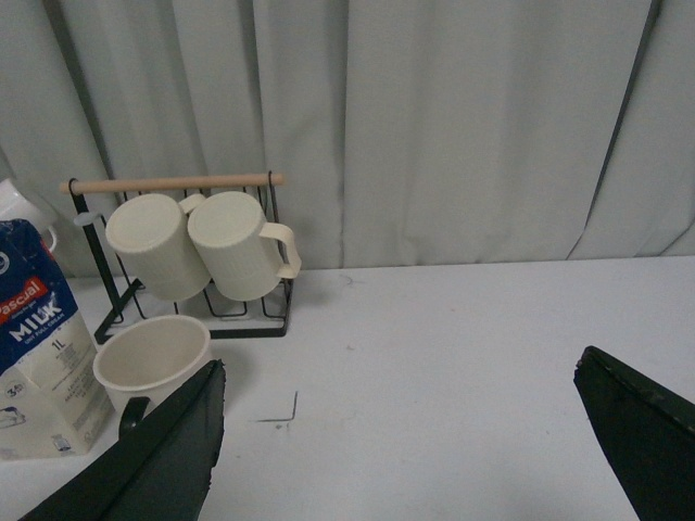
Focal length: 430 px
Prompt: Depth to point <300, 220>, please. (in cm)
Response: Maybe 58.0 cm.

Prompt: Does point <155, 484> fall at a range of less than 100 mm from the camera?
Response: Yes.

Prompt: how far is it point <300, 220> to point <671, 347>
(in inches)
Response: Just about 18.2 in.

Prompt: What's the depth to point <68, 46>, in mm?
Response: 463 mm from the camera.

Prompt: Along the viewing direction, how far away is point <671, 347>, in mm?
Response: Around 477 mm.

